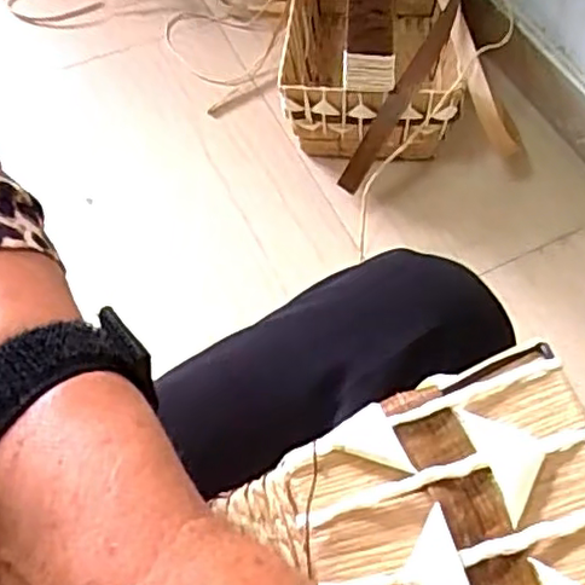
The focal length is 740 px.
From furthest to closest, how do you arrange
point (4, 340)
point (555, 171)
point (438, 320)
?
1. point (555, 171)
2. point (438, 320)
3. point (4, 340)

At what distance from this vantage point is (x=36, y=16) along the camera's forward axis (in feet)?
3.90

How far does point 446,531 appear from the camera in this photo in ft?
0.76

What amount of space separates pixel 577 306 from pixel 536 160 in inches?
8.73

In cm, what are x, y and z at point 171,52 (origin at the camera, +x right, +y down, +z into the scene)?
(-18.9, -37.4, 112.5)

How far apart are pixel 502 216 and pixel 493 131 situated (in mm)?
116

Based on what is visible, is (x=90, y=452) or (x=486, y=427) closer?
(x=90, y=452)

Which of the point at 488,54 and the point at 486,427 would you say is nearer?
the point at 486,427

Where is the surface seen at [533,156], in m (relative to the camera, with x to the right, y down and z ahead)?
(0.337, -0.190, 1.001)

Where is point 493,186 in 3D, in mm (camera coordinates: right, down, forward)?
(273, -143, 978)

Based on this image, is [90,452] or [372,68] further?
[372,68]

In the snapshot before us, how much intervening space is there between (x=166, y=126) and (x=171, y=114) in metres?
0.02

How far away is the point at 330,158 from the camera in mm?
1016

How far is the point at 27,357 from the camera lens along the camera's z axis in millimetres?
189

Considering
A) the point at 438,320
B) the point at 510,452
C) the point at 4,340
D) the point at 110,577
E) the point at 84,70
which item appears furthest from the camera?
the point at 84,70

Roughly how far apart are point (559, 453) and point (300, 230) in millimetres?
759

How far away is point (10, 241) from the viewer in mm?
227

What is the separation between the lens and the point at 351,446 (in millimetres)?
254

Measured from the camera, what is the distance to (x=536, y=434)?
0.25 metres

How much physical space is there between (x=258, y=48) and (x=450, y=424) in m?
0.99

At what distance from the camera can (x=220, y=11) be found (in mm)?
1179

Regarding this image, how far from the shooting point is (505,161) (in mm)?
975

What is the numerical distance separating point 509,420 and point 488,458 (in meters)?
0.02
